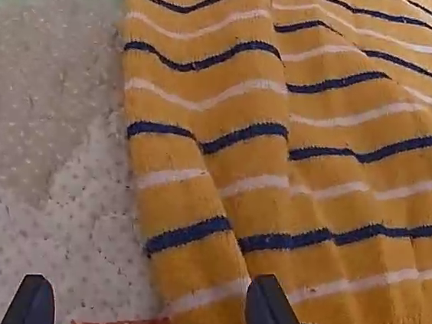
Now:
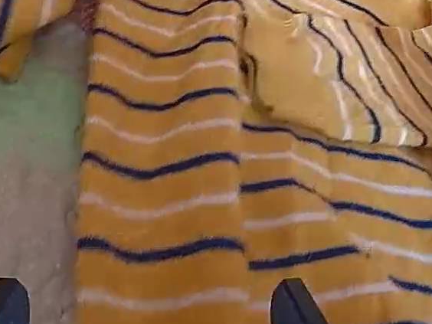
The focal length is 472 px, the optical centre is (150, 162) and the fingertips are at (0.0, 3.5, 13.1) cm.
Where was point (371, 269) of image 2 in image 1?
[402, 92]
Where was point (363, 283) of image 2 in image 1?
[397, 102]
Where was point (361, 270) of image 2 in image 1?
[394, 90]
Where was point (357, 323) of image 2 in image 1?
[393, 138]
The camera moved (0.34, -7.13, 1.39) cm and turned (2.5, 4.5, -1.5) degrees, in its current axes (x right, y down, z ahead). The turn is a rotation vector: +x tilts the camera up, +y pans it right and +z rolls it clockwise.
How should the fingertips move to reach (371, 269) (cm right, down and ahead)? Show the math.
Same point in image 1: (402, 92)
Lens distortion: too large to triangulate
Depth ≈ 19.9 cm
Right of the camera ≈ 10.3 cm
Down from the camera ≈ 5.0 cm
Offset = (right, down, depth) - fingertips = (10.3, 5.0, 19.9) - (0.0, 3.5, 13.1) = (10.3, 1.5, 6.8) cm
Between the fingers? no
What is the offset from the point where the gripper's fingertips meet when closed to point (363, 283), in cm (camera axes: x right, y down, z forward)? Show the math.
Same point in image 1: (397, 102)
Lens distortion: too large to triangulate
Depth ≈ 19.4 cm
Right of the camera ≈ 9.7 cm
Down from the camera ≈ 5.5 cm
Offset = (right, down, depth) - fingertips = (9.7, 5.5, 19.4) - (0.0, 3.5, 13.1) = (9.7, 2.0, 6.3) cm
Between the fingers? no
